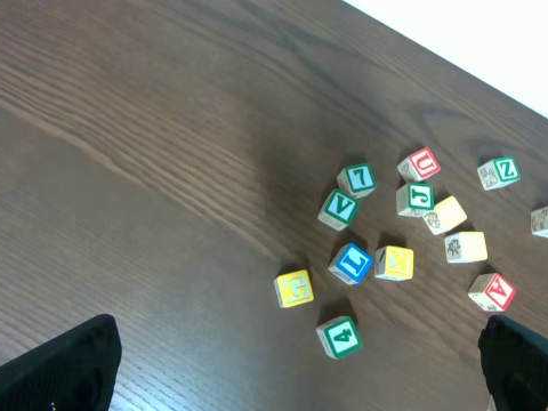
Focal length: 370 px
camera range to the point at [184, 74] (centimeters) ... 43.4
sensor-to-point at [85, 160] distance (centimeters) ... 39.4
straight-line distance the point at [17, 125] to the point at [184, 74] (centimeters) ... 17.9
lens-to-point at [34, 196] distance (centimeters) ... 37.8
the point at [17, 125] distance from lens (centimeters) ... 39.6
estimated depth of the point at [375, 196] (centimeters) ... 42.0
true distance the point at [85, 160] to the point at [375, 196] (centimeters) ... 31.4
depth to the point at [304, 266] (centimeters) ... 39.0
